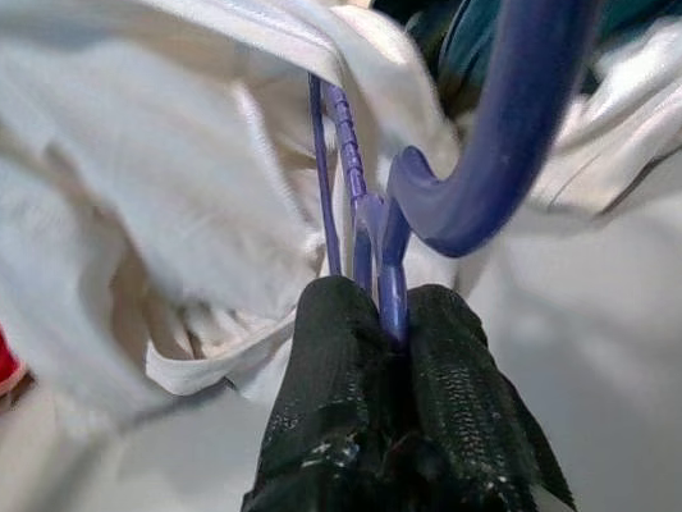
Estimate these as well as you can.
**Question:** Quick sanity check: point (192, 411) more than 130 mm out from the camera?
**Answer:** Yes.

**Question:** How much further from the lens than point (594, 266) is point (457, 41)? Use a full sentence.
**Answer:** The depth of point (457, 41) minus the depth of point (594, 266) comes out to 34 mm.

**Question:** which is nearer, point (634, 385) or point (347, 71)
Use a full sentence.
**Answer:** Between point (347, 71) and point (634, 385), the nearer to the camera turns out to be point (634, 385).

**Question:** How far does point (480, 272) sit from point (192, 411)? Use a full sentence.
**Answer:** The distance from point (192, 411) to point (480, 272) is 172 mm.

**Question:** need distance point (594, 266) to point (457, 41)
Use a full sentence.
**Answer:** Between point (594, 266) and point (457, 41), the distance is 113 mm.

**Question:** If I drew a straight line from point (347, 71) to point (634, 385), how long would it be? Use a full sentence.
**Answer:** Measured in 3D, the distance from point (347, 71) to point (634, 385) is 140 mm.

